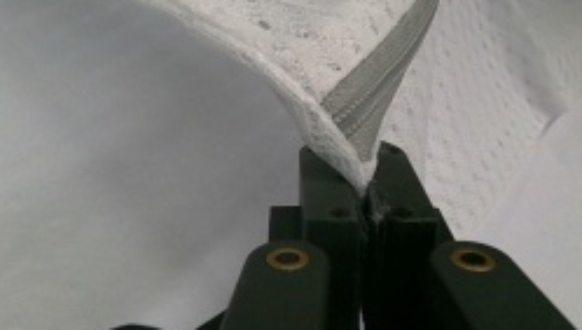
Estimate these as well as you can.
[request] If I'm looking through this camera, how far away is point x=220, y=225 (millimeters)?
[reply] 124 mm
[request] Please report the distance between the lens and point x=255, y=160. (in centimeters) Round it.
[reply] 13 cm
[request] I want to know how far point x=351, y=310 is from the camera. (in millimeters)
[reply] 79 mm
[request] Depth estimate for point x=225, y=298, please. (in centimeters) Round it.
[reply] 12 cm
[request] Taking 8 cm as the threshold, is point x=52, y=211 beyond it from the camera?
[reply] yes
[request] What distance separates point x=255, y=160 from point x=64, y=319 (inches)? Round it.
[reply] 2 in
